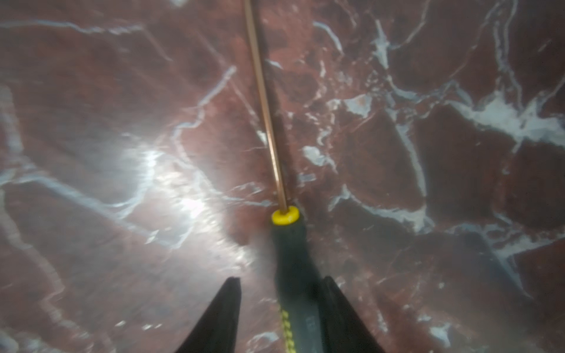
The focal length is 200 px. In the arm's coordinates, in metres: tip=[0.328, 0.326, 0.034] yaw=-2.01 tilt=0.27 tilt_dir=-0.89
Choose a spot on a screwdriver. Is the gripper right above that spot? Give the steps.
Screwdriver: pixel (292, 260)
Going straight down, the gripper lands at: (274, 258)
Gap right in the picture ≈ 0.011 m
Gap up in the picture ≈ -0.002 m
Picture right, in the arm's axes = (cos(yaw), sin(yaw)) = (cos(-2.01), sin(-2.01)) = (-0.425, -0.905)
Picture up, in the arm's axes = (-sin(yaw), cos(yaw)) = (0.905, -0.425)
Move = gap right × picture right + gap up × picture up = 0.011 × (-0.425, -0.905) + (-0.002) × (0.905, -0.425) = (-0.006, -0.009) m
Target = tip + move = (0.328, 0.326) + (-0.006, -0.009) = (0.322, 0.317) m
Distance to move = √((-0.006)² + (-0.009)²) = 0.011 m
Lined up (within 0.02 m)? 0.011 < 0.02, so yes
